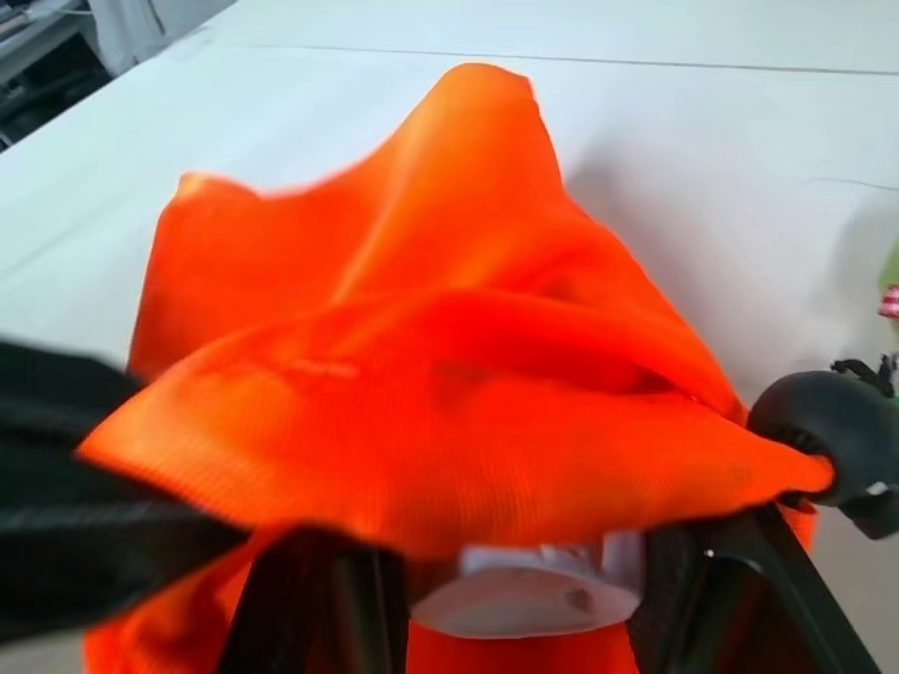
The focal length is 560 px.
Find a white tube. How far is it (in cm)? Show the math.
Position in the image: (527, 591)
Edges: (419, 601), (642, 578)
Span in pixels = √((642 − 419)² + (601 − 578)²) = 224 px
Actual span ≈ 2.9 cm
Depth = focal length × actual span / span in pixels = 560 × 2.9 / 224 = 7.2 cm
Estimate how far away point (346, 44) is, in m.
0.391
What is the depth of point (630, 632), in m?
0.076
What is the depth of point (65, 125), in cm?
50.6
